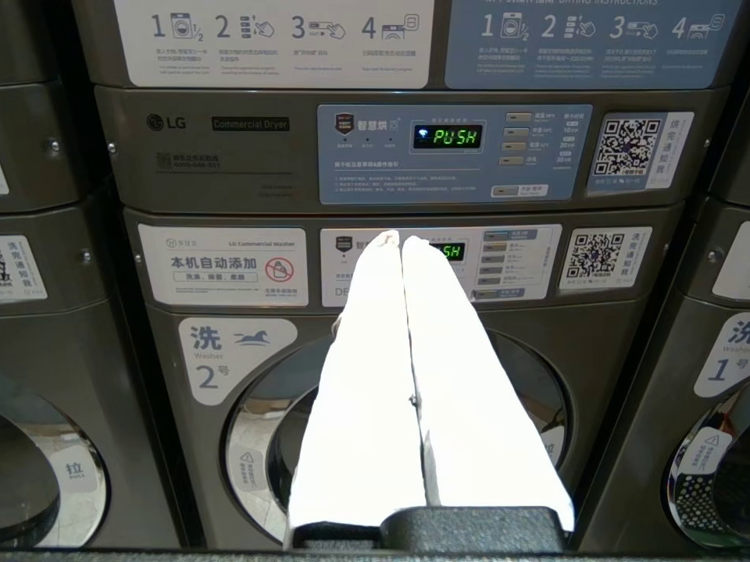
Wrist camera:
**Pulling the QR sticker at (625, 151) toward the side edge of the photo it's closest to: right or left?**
right

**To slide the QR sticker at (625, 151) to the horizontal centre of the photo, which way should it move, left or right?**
left

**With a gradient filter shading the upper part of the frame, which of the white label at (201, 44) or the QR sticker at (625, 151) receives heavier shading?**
the white label

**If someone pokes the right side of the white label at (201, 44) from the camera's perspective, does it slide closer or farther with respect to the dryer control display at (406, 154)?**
farther

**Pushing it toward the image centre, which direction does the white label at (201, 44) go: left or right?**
right

